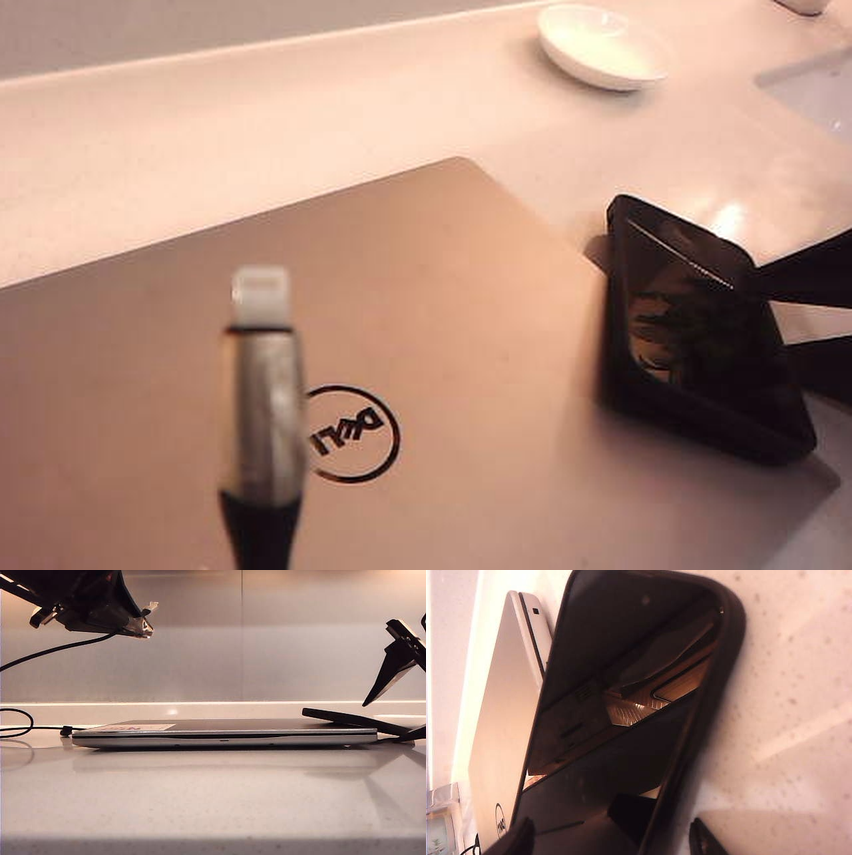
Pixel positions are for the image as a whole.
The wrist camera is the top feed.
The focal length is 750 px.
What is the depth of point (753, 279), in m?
0.356
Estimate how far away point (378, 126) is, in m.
0.443
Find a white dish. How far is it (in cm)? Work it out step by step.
Location: (602, 45)
Endpoints: (538, 33), (662, 64)
Apparent size = sqrt((662 - 538)^2 + (64 - 33)^2) = 128 px
Actual size ≈ 9.7 cm
Distance = focal length * actual size / apparent size = 750 * 9.7 / 128 = 56.8 cm
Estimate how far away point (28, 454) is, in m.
0.234
